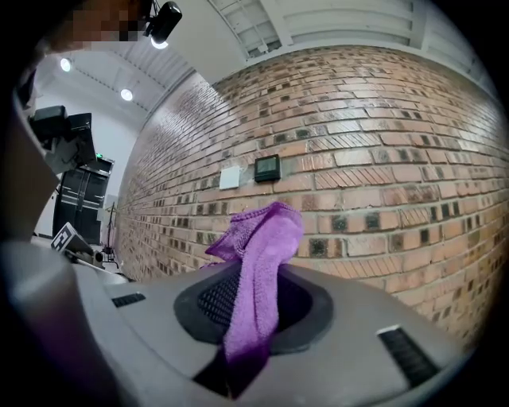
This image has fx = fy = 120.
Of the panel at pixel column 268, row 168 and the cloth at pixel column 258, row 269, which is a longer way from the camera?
the panel
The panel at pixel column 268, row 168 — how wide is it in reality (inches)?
3.6in
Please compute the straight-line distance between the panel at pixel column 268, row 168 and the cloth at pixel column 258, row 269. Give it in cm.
34.5cm
